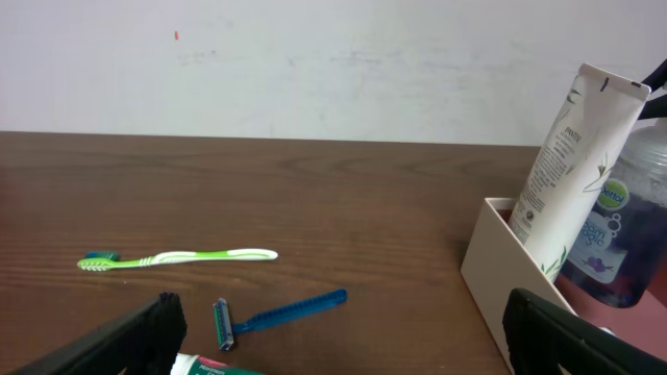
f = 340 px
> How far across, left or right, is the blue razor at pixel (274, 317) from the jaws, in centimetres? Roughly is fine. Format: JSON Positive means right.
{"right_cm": -5}
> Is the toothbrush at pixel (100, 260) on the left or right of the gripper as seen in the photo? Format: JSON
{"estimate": "left"}
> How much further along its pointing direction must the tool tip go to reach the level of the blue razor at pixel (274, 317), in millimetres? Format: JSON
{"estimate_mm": 140}
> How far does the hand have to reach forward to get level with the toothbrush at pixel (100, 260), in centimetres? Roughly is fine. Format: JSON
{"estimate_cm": 19}
